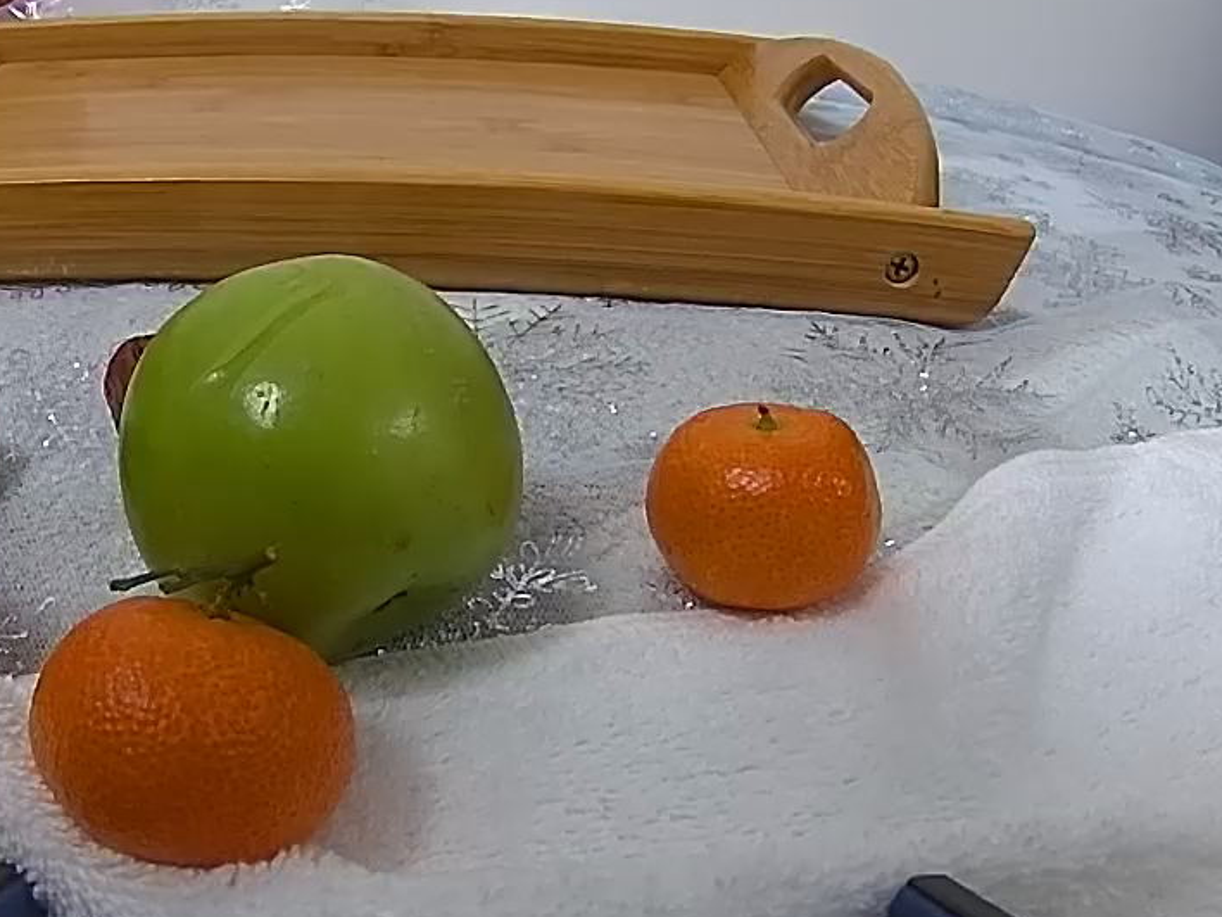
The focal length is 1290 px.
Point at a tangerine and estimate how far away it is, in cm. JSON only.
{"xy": [194, 731], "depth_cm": 13.9}
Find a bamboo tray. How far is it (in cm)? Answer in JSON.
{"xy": [289, 126], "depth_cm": 38.3}
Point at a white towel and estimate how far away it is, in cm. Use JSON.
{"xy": [1169, 688], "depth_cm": 17.4}
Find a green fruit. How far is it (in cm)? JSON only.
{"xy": [323, 455], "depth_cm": 15.7}
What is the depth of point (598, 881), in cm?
13.9
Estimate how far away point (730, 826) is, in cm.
15.3
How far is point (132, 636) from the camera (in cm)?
14.6
